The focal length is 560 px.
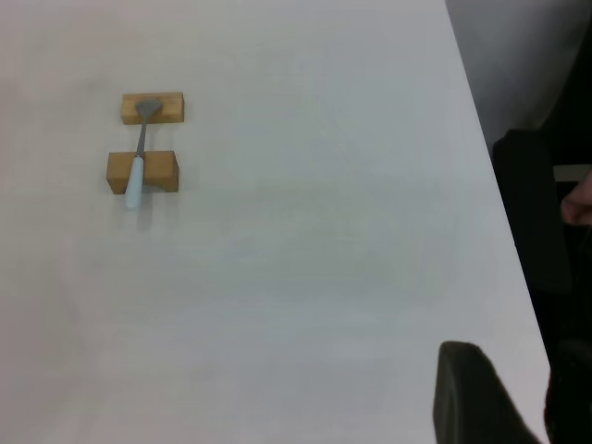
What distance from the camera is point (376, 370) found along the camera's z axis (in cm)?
47.2

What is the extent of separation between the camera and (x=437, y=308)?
50.1 cm

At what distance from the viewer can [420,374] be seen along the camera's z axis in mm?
472

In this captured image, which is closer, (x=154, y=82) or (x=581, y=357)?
(x=581, y=357)

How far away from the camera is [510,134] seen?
0.760m

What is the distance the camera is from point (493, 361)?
0.481 meters

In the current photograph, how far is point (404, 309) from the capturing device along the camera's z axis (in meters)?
0.499

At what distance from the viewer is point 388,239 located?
533 mm

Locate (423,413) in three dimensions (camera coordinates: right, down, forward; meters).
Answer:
(0.106, 0.151, 0.457)

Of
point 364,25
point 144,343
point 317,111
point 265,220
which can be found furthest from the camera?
point 364,25

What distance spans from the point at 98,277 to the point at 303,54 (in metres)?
0.337

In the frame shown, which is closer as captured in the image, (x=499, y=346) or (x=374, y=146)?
(x=499, y=346)

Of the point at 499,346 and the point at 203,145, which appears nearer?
the point at 499,346

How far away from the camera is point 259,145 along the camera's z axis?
57.9 centimetres

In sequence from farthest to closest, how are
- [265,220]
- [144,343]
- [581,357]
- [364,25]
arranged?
[364,25] → [265,220] → [144,343] → [581,357]

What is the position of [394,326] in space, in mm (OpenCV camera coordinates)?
(90, 87, 491)

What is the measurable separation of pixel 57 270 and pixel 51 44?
281 millimetres

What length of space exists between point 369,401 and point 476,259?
0.559 ft

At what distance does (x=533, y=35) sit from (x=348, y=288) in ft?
1.961

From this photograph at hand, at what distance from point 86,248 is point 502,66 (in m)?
0.732

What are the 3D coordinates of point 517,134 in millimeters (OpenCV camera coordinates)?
(303, -124, 760)

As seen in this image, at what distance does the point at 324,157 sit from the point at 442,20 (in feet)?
0.832

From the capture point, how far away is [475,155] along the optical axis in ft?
1.920
